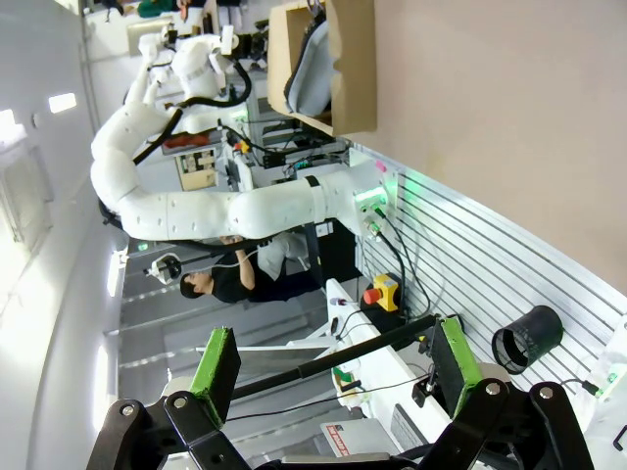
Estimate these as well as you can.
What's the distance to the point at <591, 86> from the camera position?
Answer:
23cm.
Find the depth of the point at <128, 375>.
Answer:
323cm.
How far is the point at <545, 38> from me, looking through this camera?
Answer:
25cm.
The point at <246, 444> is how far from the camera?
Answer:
265cm.
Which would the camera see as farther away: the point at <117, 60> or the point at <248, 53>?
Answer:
The point at <117, 60>.
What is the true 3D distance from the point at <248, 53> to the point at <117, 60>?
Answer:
560cm.
